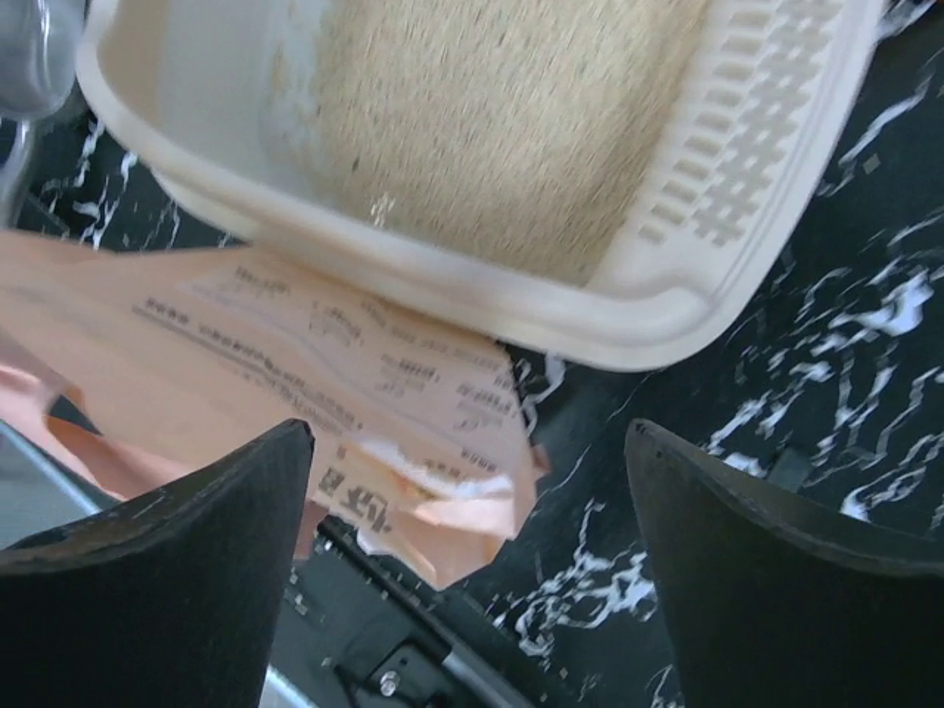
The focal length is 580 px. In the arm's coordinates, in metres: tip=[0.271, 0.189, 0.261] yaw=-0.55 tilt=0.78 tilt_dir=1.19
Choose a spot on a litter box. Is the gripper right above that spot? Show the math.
Litter box: at (174, 73)
Going straight down, the gripper lands at: (536, 350)
Offset right in the picture: about -0.201 m
Offset up in the picture: about 0.164 m
Picture right, in the arm's axes = (cos(yaw), sin(yaw)) = (cos(-0.55), sin(-0.55)) = (0.853, -0.523)
Picture up, in the arm's axes = (-sin(yaw), cos(yaw)) = (0.523, 0.853)
Move = offset right * picture right + offset up * picture up = -0.201 * (0.853, -0.523) + 0.164 * (0.523, 0.853) = (-0.086, 0.245) m
Target = tip + move = (0.271, 0.189) + (-0.086, 0.245) = (0.185, 0.434) m
Distance to move = sqrt((-0.086)^2 + 0.245^2) = 0.260 m
Lined up (within 0.02 m)? 0.260 >= 0.02, so no
